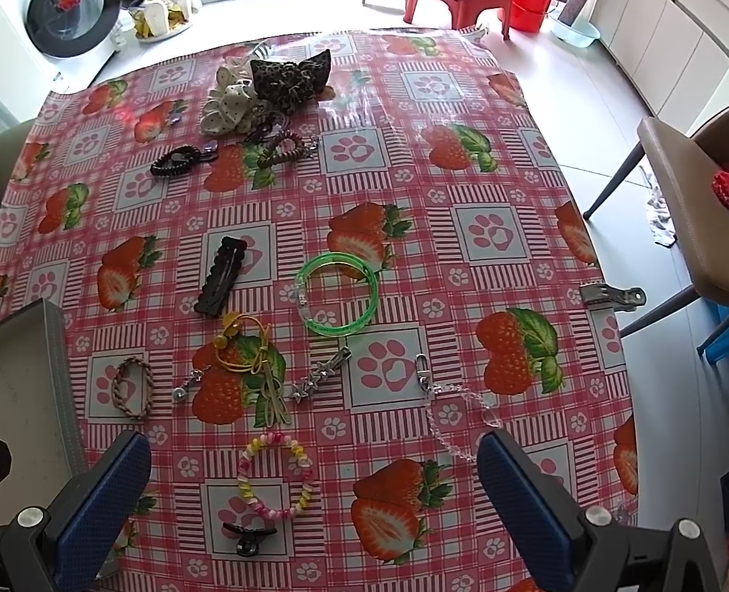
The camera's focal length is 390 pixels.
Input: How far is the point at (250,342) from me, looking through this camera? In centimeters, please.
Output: About 33.1 cm.
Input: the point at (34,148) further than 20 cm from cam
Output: Yes.
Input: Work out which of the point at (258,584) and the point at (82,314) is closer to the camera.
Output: The point at (258,584).
